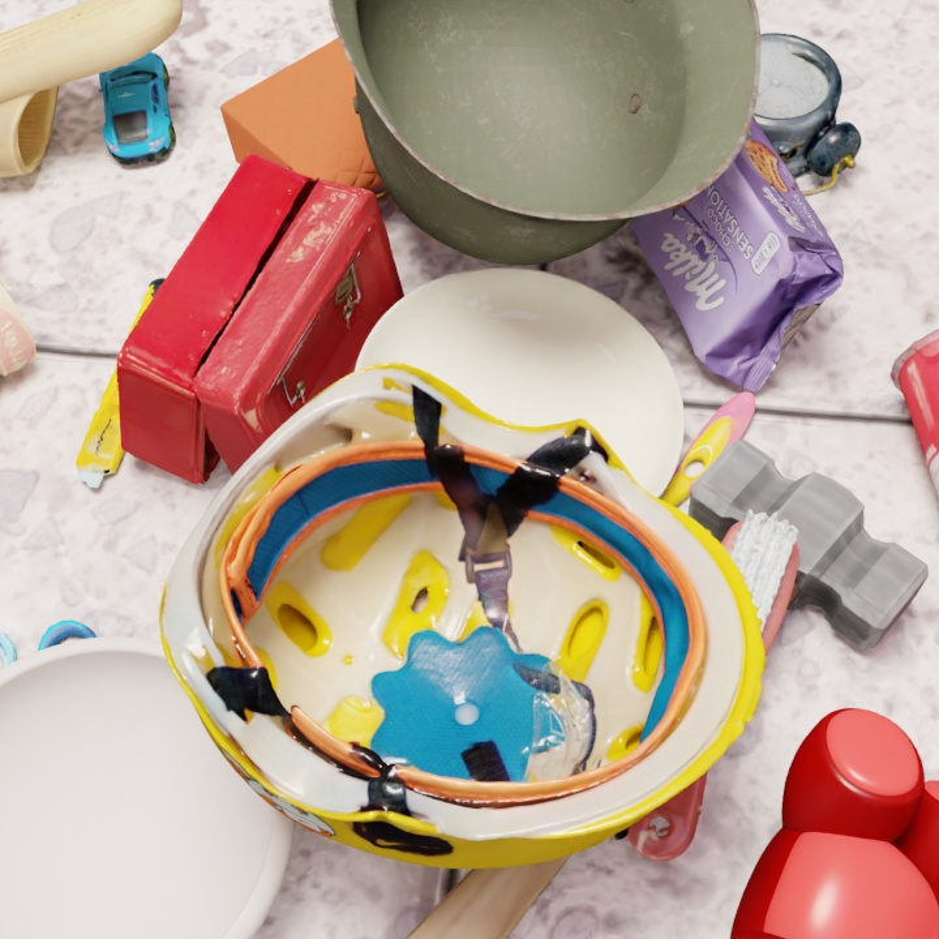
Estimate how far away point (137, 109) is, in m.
0.815
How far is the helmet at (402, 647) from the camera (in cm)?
52.6
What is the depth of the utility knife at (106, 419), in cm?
72.4
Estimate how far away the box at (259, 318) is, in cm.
66.4
